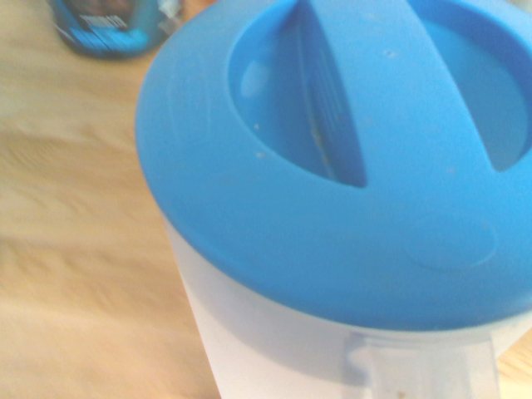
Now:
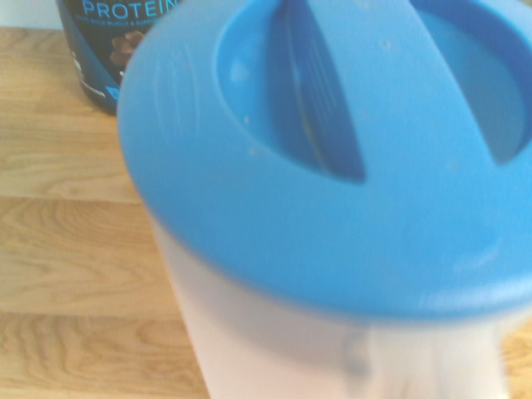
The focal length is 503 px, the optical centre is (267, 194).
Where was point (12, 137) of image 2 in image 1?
out of view
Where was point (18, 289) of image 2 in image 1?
out of view
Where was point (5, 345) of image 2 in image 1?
out of view
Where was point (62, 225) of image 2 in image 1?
[18, 157]
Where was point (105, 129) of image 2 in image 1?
[70, 67]
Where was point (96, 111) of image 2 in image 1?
[62, 48]
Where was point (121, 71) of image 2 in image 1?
[83, 15]
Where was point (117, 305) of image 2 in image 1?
[57, 234]
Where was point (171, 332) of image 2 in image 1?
[100, 263]
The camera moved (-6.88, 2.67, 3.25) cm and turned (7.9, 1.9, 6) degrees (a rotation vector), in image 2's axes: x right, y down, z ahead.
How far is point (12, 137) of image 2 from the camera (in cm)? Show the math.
Match in image 1: out of view, so can't triangulate
Depth ~ 46.4 cm
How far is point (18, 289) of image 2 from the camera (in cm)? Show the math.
Match in image 1: out of view, so can't triangulate
Depth ~ 36.7 cm
